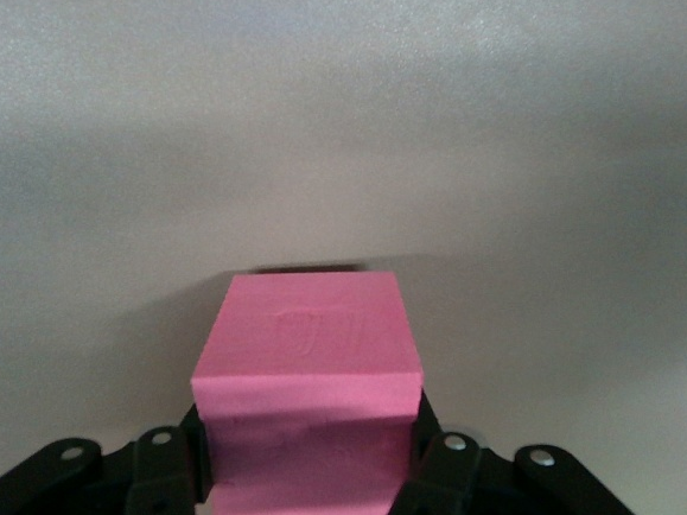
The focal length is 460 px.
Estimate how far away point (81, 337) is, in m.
0.175
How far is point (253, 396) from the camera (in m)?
0.117
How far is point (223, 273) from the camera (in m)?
0.177
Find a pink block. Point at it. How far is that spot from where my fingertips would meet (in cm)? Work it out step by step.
Where the fingertips would meet: at (316, 411), depth ≈ 16.4 cm
Pink block: at (309, 377), depth ≈ 11.6 cm
Forward = object depth - fingertip depth = 11.6 - 16.4 = -4.8 cm
Right of the fingertips ≈ 0.1 cm
Down from the fingertips ≈ -2.7 cm
Distance = √(forward² + right² + down²) = √((-4.8)² + 0.1² + (-2.7)²) = 5.5 cm
